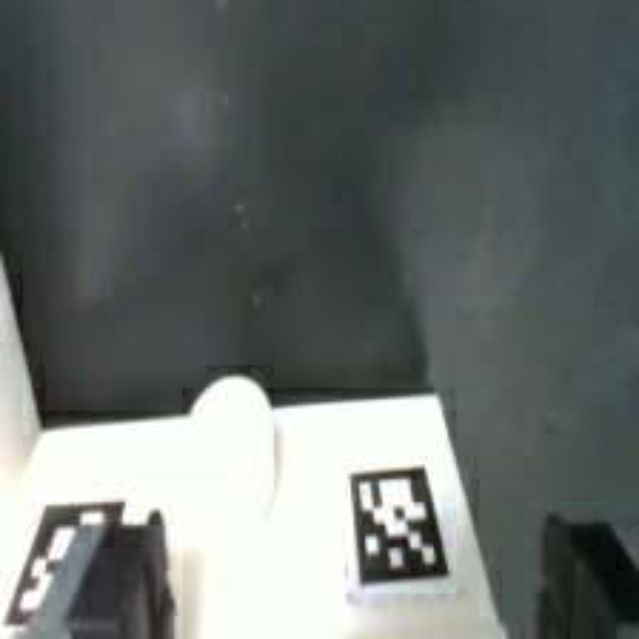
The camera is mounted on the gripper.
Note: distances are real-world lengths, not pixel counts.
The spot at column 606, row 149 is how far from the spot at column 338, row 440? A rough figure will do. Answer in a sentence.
Between the spot at column 338, row 440 and the spot at column 606, row 149, the distance is 0.08 m.

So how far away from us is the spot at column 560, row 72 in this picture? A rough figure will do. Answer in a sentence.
The distance from the camera to the spot at column 560, row 72 comes out to 0.11 m.

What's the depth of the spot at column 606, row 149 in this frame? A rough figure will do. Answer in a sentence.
The depth at the spot at column 606, row 149 is 0.12 m.

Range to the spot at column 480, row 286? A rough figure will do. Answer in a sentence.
Looking through the camera, the spot at column 480, row 286 is about 0.13 m away.

